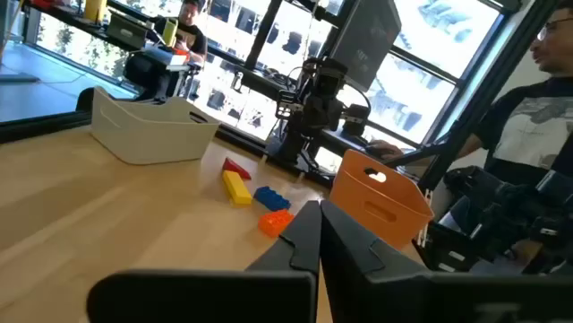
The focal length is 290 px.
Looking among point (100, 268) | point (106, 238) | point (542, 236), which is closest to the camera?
point (100, 268)

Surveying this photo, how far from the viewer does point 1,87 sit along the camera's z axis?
2.33 meters

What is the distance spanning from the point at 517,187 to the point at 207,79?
3093mm

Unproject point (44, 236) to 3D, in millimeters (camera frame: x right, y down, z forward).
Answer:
(-244, 72, 285)

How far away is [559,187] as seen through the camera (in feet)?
2.42

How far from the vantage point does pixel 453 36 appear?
10.671ft

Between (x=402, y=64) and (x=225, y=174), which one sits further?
(x=402, y=64)

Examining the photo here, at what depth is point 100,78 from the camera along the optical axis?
333.1 centimetres

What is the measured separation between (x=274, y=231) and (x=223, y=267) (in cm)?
11.5

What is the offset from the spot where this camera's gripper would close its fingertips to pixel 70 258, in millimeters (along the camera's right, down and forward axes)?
(-221, 72, 166)

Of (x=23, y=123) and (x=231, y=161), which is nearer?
(x=23, y=123)

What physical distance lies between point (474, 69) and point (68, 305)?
13.190 feet

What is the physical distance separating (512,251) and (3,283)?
1.01 m

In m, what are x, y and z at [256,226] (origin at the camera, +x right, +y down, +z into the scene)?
(-0.055, 0.104, 0.482)

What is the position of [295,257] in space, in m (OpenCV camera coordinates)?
(0.001, 0.020, 0.063)

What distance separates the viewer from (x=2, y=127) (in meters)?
0.39

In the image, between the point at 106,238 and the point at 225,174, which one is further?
the point at 225,174

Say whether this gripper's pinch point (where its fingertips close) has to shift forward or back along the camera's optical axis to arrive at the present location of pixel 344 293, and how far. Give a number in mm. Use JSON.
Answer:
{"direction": "back", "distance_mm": 41}

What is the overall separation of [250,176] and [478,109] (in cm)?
56.6

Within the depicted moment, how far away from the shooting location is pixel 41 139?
0.43m

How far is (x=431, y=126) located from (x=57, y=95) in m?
4.03

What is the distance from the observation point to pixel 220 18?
10.460 feet

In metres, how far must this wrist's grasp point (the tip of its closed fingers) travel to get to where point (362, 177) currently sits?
0.67

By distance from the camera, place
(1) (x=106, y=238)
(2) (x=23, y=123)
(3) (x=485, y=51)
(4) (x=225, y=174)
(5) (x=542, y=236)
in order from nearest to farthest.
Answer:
(1) (x=106, y=238) < (2) (x=23, y=123) < (4) (x=225, y=174) < (5) (x=542, y=236) < (3) (x=485, y=51)

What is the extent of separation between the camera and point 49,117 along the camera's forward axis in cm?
45.8

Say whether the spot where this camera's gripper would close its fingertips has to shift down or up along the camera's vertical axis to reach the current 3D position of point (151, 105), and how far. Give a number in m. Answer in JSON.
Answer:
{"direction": "up", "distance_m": 0.137}

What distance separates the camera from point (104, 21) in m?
2.02
